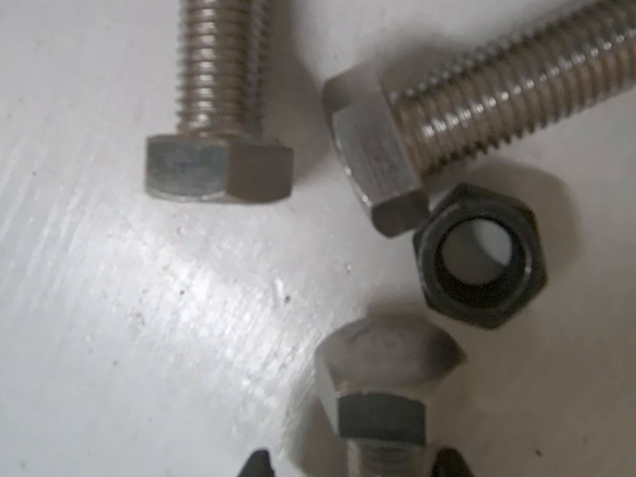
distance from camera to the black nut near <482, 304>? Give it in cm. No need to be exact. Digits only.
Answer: 8
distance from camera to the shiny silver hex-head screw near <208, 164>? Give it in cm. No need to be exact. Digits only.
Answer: 8
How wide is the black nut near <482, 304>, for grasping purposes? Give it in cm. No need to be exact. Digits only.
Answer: 2
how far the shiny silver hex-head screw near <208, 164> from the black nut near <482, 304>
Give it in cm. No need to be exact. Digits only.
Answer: 5
